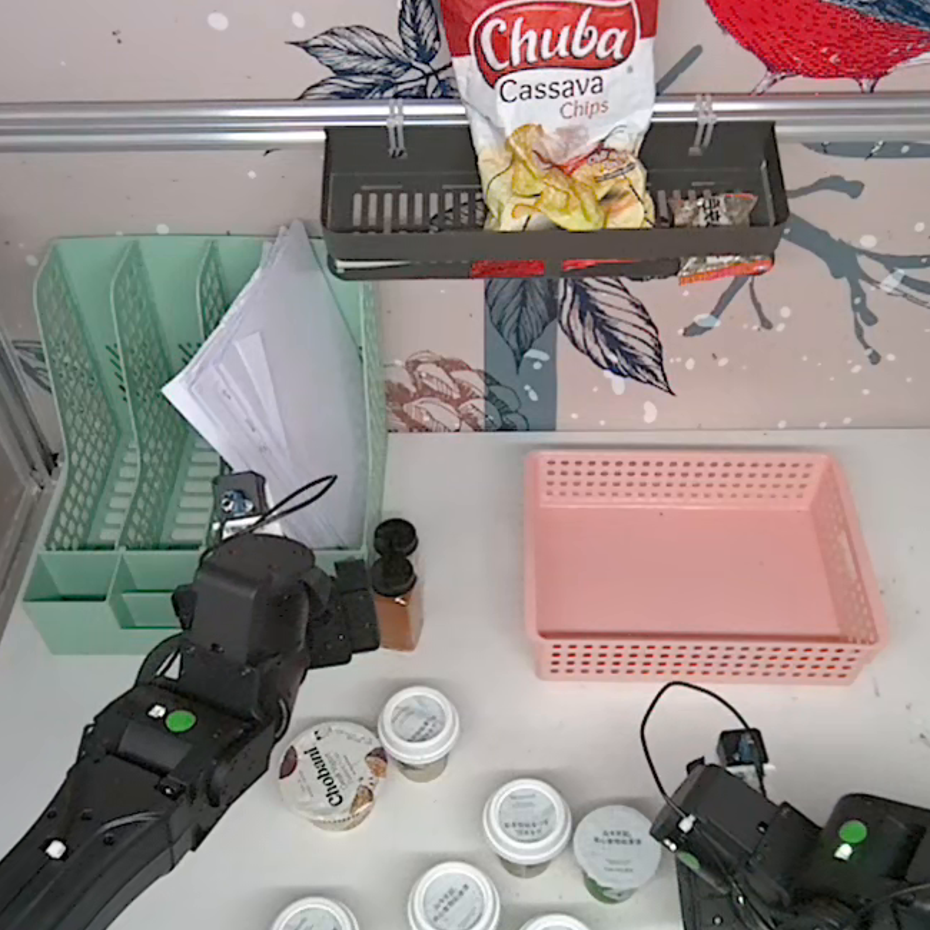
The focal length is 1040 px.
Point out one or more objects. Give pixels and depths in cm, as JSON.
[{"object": "green plastic file organizer", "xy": [122, 461], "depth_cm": 123.2}, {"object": "red Chuba cassava chips bag", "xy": [555, 153], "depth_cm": 86.9}, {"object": "brown foil-lid yogurt cup", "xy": [332, 774], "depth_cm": 91.3}, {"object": "pink plastic basket", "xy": [653, 565], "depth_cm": 113.5}]
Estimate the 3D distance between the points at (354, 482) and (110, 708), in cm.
57.6
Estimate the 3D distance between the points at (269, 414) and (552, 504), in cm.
34.9
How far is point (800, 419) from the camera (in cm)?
125.8
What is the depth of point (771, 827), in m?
0.637
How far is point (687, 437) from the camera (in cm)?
125.6
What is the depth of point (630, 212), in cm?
89.1
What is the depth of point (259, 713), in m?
0.601
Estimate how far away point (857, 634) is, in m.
1.007
